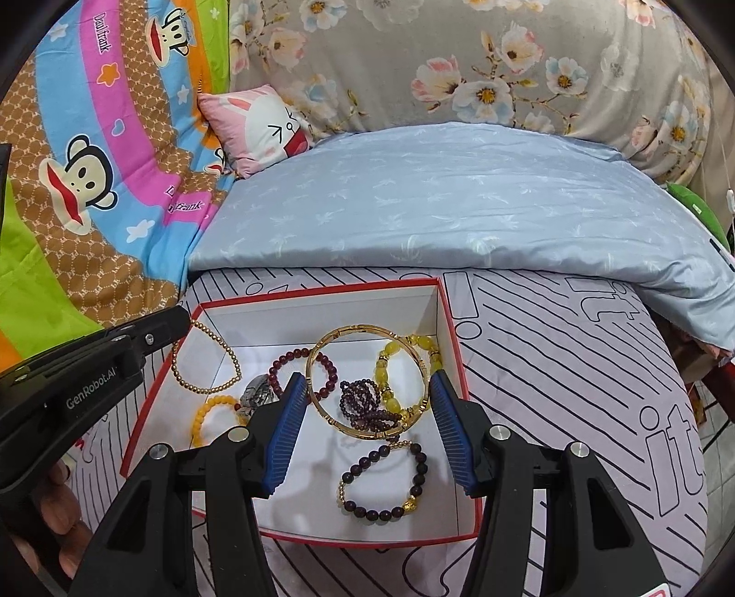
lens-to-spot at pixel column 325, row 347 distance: 0.267 metres.
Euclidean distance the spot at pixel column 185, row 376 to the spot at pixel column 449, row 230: 0.331 metres.
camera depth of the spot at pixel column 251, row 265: 0.388 metres.
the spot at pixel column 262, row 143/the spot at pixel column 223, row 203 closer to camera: The spot at pixel column 223, row 203.
